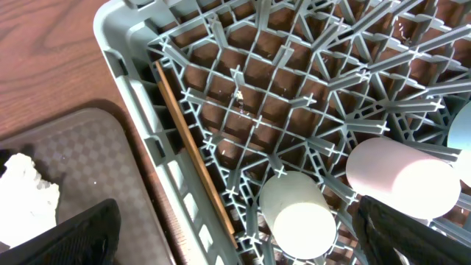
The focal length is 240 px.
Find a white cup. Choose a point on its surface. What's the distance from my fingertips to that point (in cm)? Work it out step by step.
Where the fingertips would meet: at (232, 219), depth ≈ 9.5 cm
White cup: at (299, 216), depth ≈ 22.0 cm
Forward = object depth - fingertip depth = 22.0 - 9.5 = 12.5 cm
Right of the fingertips ≈ 6.1 cm
Down from the fingertips ≈ 4.4 cm
Distance = sqrt(forward^2 + right^2 + down^2) = sqrt(12.5^2 + 6.1^2 + 4.4^2) = 14.6 cm
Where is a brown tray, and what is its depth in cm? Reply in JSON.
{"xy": [96, 162], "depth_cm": 34.0}
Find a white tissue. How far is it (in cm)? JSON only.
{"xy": [26, 192], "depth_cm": 33.4}
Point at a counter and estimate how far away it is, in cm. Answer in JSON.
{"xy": [44, 44], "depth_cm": 34.0}
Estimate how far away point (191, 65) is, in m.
0.310
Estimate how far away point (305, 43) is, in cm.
29.6
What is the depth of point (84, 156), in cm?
34.1
